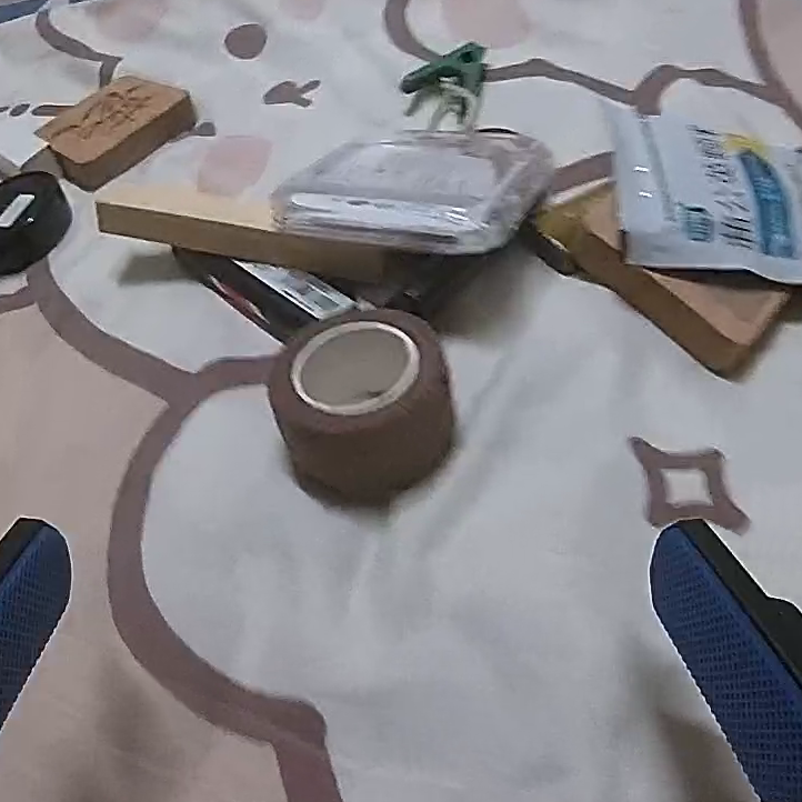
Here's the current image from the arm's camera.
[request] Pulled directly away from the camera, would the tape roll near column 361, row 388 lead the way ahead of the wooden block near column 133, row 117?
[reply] no
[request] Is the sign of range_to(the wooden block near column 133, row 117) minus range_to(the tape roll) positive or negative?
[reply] positive
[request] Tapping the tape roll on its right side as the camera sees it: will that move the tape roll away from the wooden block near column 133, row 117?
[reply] no
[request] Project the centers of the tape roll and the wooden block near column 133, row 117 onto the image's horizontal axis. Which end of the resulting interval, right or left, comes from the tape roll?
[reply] right
